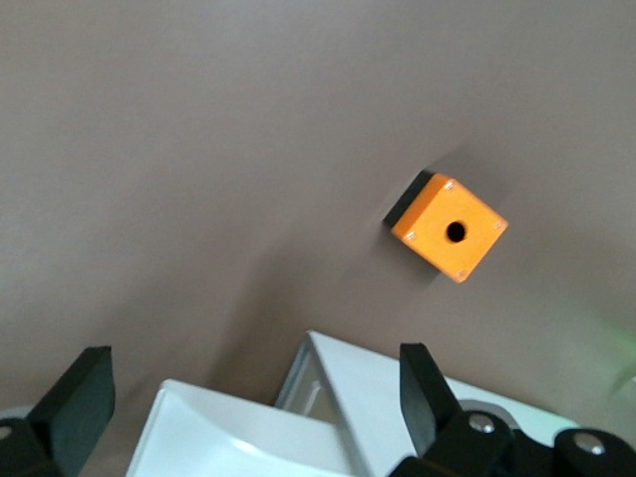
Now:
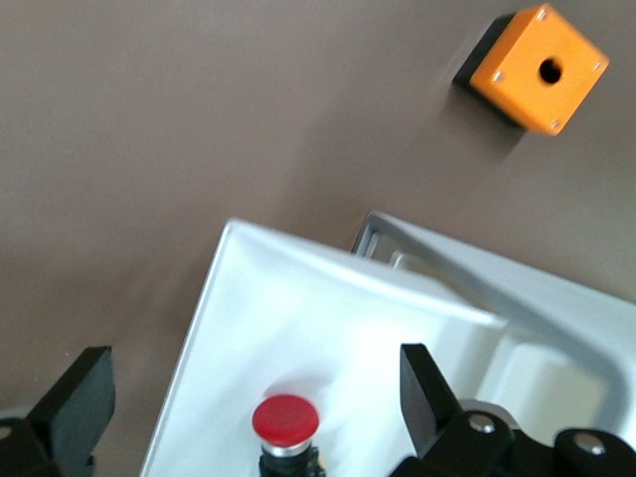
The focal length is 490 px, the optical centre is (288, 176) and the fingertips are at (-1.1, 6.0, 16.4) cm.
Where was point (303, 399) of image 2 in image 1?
out of view
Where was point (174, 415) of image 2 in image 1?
out of view
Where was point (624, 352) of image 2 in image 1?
out of view
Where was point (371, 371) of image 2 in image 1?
out of view
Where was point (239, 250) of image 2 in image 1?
[169, 412]
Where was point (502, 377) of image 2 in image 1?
out of view
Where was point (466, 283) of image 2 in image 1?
[348, 441]
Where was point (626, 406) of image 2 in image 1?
out of view
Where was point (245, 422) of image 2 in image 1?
out of view
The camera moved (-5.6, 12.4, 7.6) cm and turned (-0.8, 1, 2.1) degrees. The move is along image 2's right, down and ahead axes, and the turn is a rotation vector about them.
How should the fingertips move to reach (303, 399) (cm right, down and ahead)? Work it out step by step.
Match in image 1: out of view, so can't triangulate
Depth by eye ≈ 27.8 cm
Right of the camera ≈ 0.9 cm
Down from the camera ≈ 12.8 cm
From the fingertips = (right, down, depth) - fingertips = (0.9, 12.8, 27.8) - (-1.1, 6.0, 16.4) = (2.0, 6.8, 11.4) cm
If I closed now, would that point be between the fingertips? no
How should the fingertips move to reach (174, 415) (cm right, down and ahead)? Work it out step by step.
Match in image 1: out of view, so can't triangulate
Depth by eye ≈ 27.8 cm
Right of the camera = (x - centre x) * depth / focal length = (174 - 288) * 27.8 / 490 = -6.5 cm
Down from the camera = (y - centre y) * depth / focal length = (415 - 176) * 27.8 / 490 = 13.6 cm
From the fingertips = (right, down, depth) - fingertips = (-6.5, 13.6, 27.8) - (-1.1, 6.0, 16.4) = (-5.4, 7.6, 11.4) cm
If I closed now, would that point be between the fingertips? no
